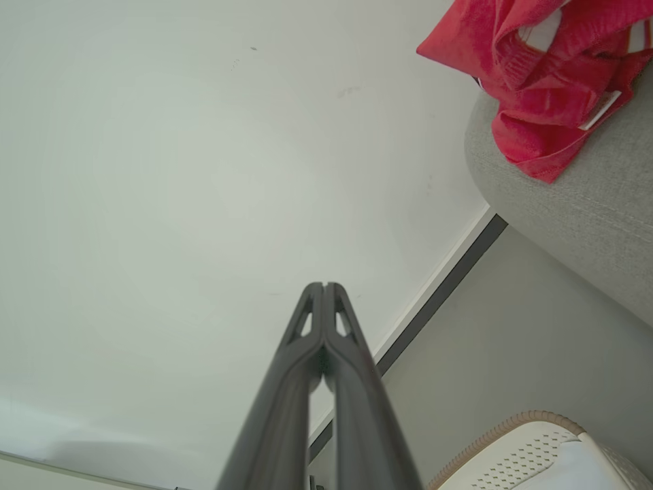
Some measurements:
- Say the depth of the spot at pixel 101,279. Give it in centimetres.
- The distance from the camera to the spot at pixel 101,279 is 68.1 cm.
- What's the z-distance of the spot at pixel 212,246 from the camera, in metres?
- Relative to the camera, the spot at pixel 212,246 sits at a depth of 0.675 m.
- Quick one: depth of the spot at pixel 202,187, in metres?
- From the viewpoint of this photo, the spot at pixel 202,187 is 0.623 m away.
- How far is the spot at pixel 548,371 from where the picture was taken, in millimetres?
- The estimated depth of the spot at pixel 548,371 from the camera is 504 mm.
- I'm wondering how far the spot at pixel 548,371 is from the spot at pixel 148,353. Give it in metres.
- In the real scene, the spot at pixel 148,353 and the spot at pixel 548,371 are separated by 0.831 m, point to point.
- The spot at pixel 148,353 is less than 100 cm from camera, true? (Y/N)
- Y
